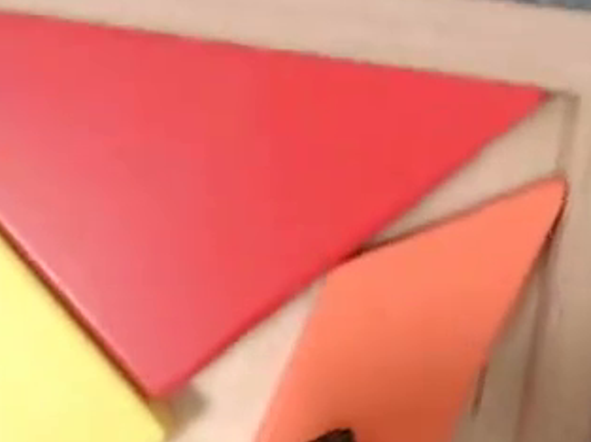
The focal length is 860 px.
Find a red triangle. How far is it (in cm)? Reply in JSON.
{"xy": [178, 180], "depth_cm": 11.6}
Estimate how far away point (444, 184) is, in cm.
12.4
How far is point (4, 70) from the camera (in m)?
0.113
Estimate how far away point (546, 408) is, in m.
0.126
